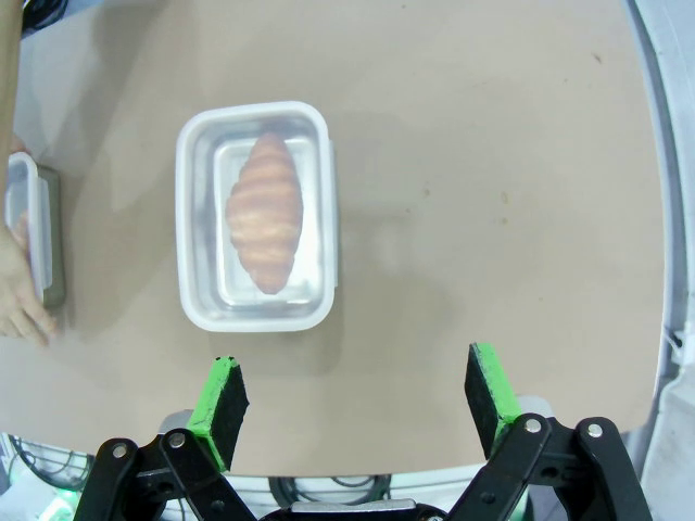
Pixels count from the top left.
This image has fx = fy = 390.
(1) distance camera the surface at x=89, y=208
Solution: 36.8 cm
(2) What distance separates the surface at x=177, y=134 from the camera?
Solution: 36.4 cm
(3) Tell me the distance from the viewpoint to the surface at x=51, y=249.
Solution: 35.0 cm
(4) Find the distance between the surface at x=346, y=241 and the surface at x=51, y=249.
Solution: 33.0 cm
